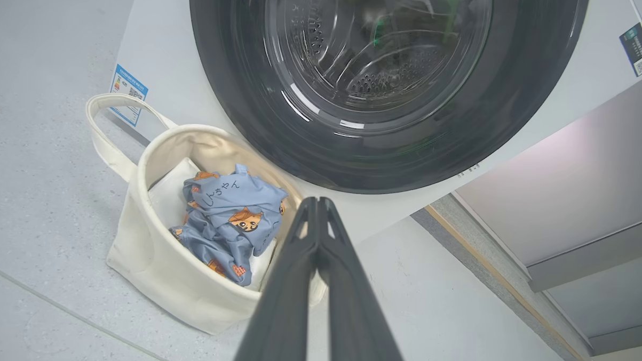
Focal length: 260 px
Question: What's the distance between the point at (148, 249) and the door at (236, 97)? Round it. Use a full sentence.
Answer: The real-world distance between the point at (148, 249) and the door at (236, 97) is approximately 26 cm.

Question: Is the door at (236, 97) in front of the point at (136, 230), as seen from the camera? (Y/N)
Answer: N

Question: How far back from the lens is the basket at (161, 267)? Round it. Use a full sentence.
Answer: Along the camera's viewing axis, the basket at (161, 267) is 36 cm out.

Question: Am I right that the point at (462, 269) is closer to the camera than the point at (148, 249), or not? (Y/N)
Answer: N

Question: So how far away from us is the point at (162, 290) in this picture? Round it. Use a full sentence.
Answer: From where the picture was taken, the point at (162, 290) is about 39 cm away.

Question: The point at (169, 271) is less than 20 cm from camera, true? (Y/N)
Answer: N

Question: Who's closer to the camera, the point at (550, 20) or the point at (514, 83)? Use a full sentence.
Answer: The point at (550, 20) and the point at (514, 83) differ in depth, and the closer of them is the point at (550, 20).

